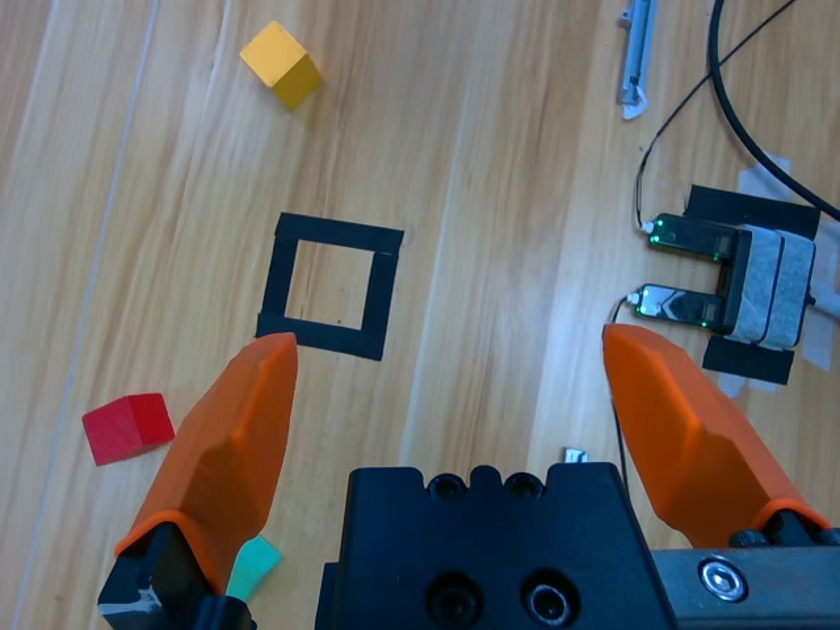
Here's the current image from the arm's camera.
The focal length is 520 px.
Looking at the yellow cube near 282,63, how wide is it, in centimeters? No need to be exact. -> Roughly 4 cm
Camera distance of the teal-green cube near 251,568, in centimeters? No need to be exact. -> Roughly 36 cm
